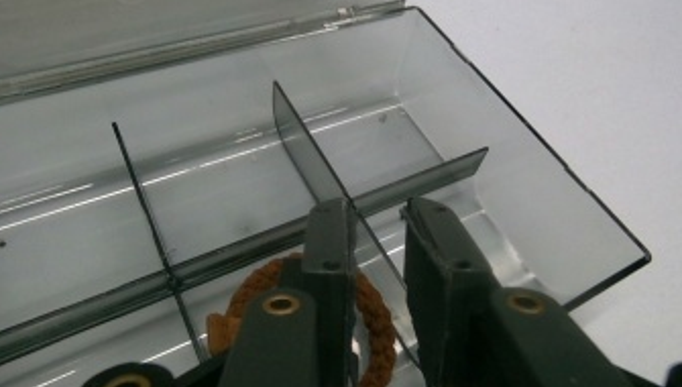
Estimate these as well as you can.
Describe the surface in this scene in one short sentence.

Things are on a plain, pale white surface.

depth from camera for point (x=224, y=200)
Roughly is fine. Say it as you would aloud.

One hundred sixty-three millimetres

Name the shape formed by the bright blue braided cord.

The braided cord is brown, and it looks like a loop.

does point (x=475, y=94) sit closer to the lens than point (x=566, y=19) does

Yes

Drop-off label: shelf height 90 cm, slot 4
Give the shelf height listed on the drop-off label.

90 cm

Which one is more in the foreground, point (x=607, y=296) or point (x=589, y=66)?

Point (x=607, y=296)

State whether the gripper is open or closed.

Slightly open

